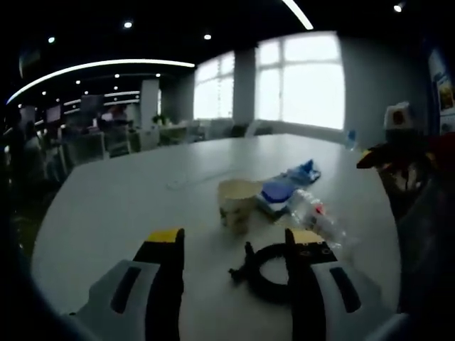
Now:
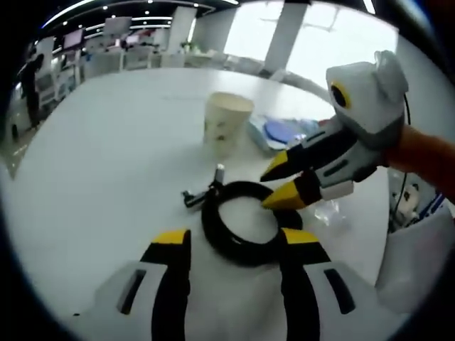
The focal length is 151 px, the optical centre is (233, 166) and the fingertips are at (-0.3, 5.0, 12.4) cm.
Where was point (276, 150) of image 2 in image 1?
[280, 211]
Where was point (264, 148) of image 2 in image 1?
[271, 214]
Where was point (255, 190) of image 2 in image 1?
[282, 248]
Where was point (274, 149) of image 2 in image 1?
[278, 211]
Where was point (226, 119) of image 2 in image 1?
[240, 206]
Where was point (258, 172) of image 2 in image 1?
[277, 235]
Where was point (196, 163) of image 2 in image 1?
[225, 244]
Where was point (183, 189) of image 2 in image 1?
[228, 268]
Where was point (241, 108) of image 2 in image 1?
[250, 194]
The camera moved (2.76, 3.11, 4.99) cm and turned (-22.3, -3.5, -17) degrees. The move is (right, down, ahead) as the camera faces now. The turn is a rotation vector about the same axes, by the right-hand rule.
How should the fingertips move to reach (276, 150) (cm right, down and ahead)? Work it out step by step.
Same point in image 1: (280, 211)
Lens distortion: too large to triangulate
Depth by eye ~ 25.6 cm
Right of the camera ~ 7.5 cm
Down from the camera ~ -2.9 cm
From the fingertips = (right, down, depth) - fingertips = (7.5, -2.9, 25.6) - (-0.3, 5.0, 12.4) = (7.8, -7.9, 13.2) cm
If I closed now, would that point be between the fingertips? no
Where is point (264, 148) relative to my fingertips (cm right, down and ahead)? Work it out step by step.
Same point in image 1: (271, 214)
Lens distortion: too large to triangulate
Depth by eye ~ 25.0 cm
Right of the camera = (x - centre x) * depth / focal length = (264 - 233) * 25.0 / 151 = 5.1 cm
Down from the camera = (y - centre y) * depth / focal length = (148 - 166) * 25.0 / 151 = -3.0 cm
From the fingertips = (right, down, depth) - fingertips = (5.1, -3.0, 25.0) - (-0.3, 5.0, 12.4) = (5.4, -8.0, 12.6) cm
If I closed now, would that point be between the fingertips? no
